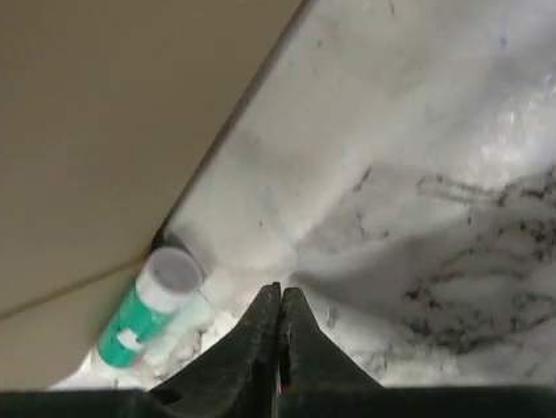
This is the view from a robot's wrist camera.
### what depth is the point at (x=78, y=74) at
Approx. 10 centimetres.

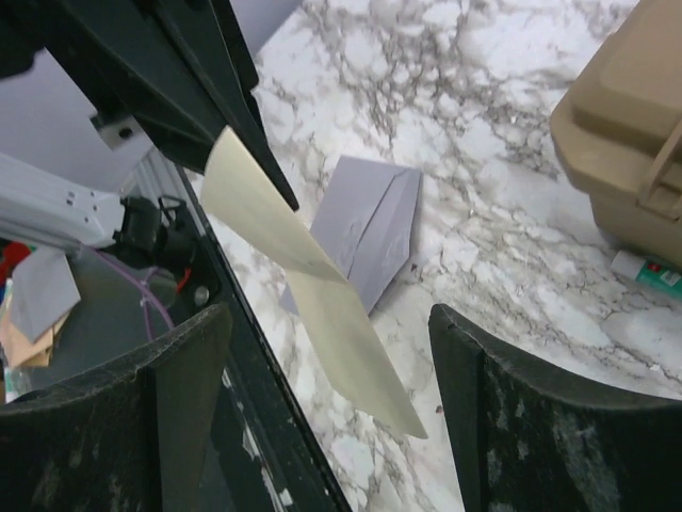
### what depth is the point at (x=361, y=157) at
Approx. 55 centimetres.

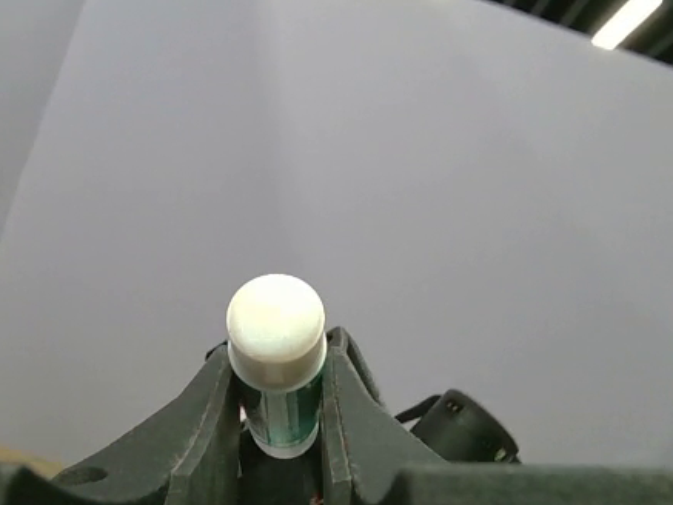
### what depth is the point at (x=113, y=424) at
Approx. 83 centimetres.

